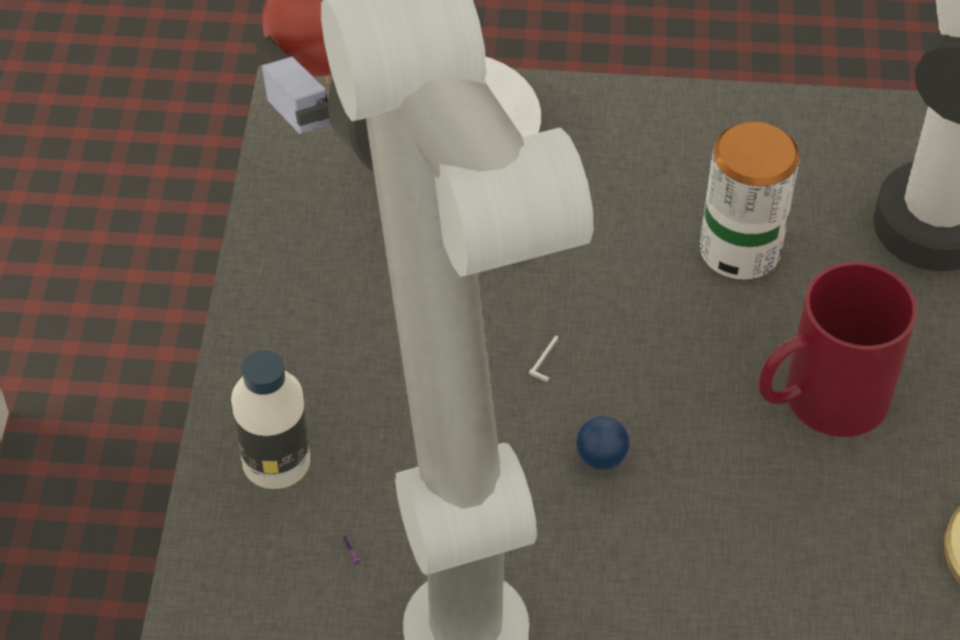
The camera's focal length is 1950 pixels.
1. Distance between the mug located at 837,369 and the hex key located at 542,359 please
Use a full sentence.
The direct distance between the mug located at 837,369 and the hex key located at 542,359 works out to 0.23 metres.
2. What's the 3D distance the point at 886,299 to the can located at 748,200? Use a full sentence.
The actual distance between the point at 886,299 and the can located at 748,200 is close to 0.13 metres.
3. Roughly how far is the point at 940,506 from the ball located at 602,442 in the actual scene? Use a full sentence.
The distance from the point at 940,506 to the ball located at 602,442 is 0.26 metres.
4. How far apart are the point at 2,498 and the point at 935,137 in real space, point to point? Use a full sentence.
The distance of the point at 2,498 from the point at 935,137 is about 1.15 metres.
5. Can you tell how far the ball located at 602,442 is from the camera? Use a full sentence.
The distance between the lens and the ball located at 602,442 is 1.43 metres.
